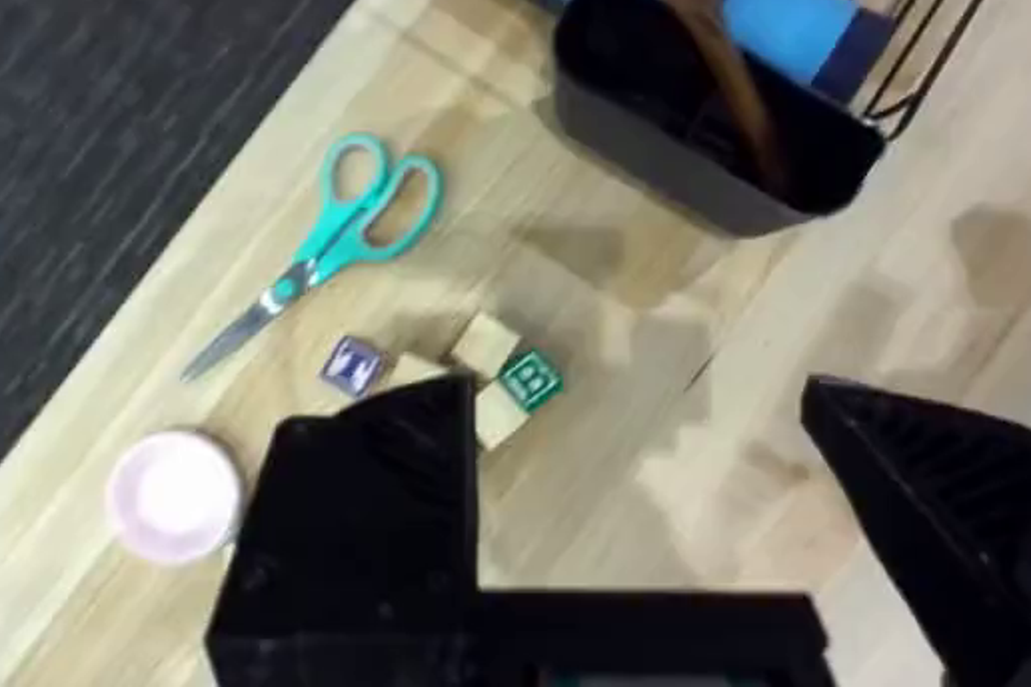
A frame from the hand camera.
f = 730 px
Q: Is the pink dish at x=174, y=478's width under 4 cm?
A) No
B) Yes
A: A
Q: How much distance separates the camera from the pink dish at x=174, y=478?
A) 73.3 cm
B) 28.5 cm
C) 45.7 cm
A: C
